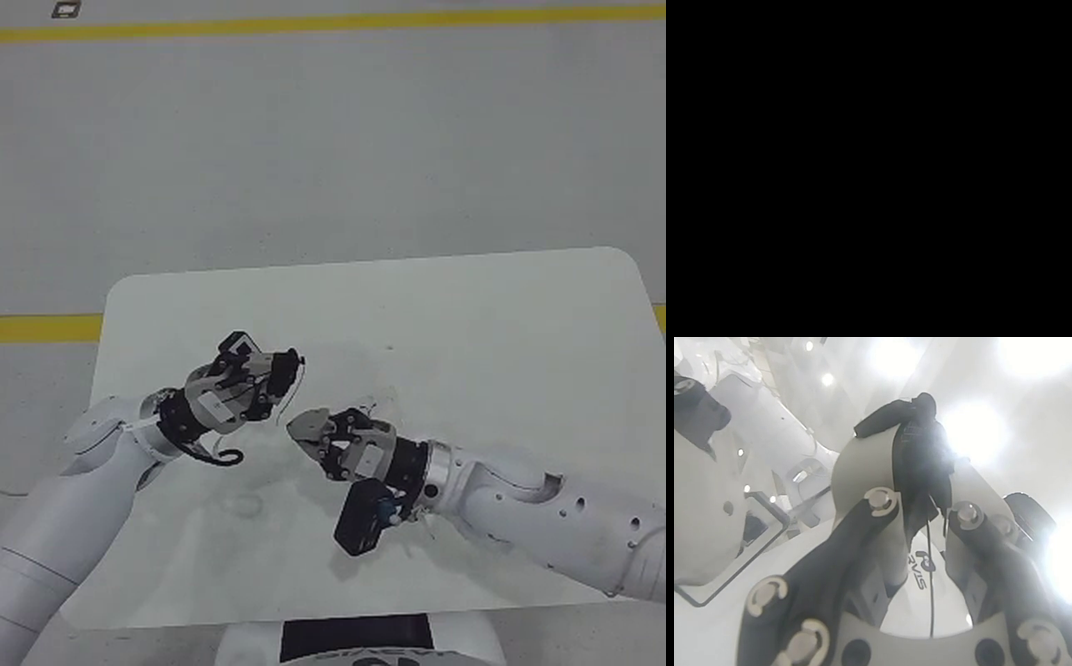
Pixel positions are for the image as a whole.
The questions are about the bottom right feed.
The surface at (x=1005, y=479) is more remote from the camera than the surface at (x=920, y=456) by 3.91 meters.
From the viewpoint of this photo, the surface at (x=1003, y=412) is 3.81 meters away.
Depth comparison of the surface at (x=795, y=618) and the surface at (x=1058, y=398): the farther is the surface at (x=1058, y=398).
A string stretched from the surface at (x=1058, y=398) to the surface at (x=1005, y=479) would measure 1.29 meters.
